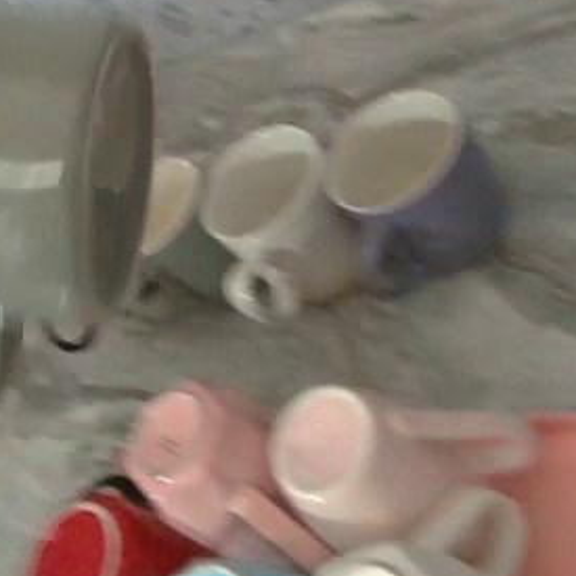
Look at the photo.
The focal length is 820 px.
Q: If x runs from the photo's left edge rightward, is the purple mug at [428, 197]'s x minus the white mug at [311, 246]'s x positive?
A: yes
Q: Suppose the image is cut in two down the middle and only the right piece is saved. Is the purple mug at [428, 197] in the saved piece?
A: yes
